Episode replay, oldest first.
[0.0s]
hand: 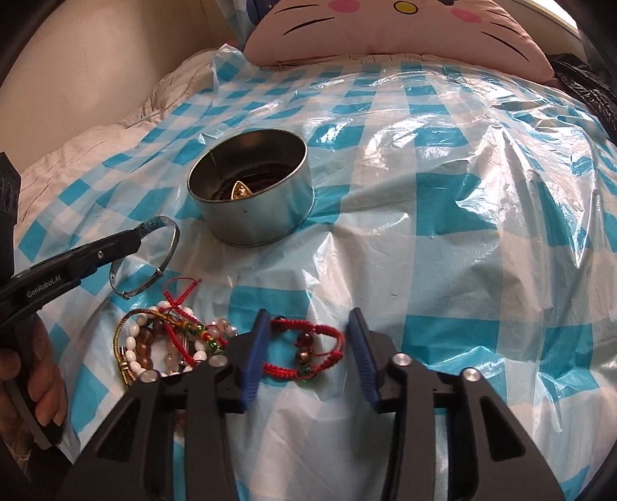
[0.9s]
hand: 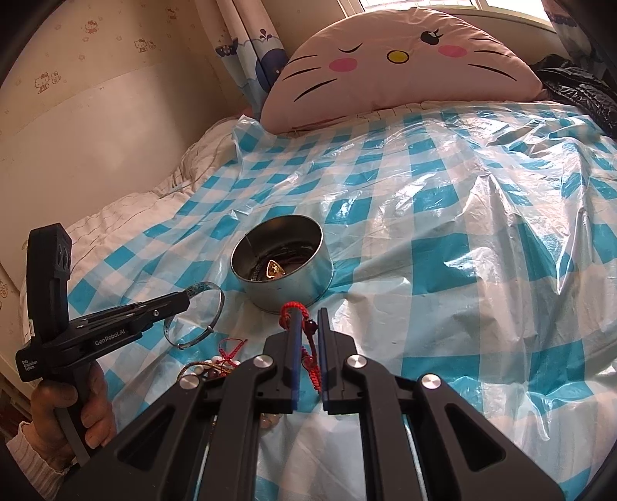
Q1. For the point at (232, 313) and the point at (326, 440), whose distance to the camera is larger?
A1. point at (232, 313)

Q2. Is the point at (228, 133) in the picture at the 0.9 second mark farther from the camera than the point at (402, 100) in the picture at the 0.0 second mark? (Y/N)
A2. Y

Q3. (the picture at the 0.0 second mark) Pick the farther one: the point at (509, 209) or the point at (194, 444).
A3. point at (509, 209)

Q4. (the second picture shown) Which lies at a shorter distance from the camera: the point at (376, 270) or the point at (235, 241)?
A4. point at (376, 270)

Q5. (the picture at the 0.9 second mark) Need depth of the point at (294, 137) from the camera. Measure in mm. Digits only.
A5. 799

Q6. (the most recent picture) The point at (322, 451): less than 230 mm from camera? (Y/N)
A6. Y

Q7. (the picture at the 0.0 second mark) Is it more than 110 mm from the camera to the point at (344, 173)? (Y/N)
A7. Y

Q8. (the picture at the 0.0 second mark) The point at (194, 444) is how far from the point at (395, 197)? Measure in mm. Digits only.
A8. 179

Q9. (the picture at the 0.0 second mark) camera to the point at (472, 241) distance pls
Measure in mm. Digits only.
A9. 120

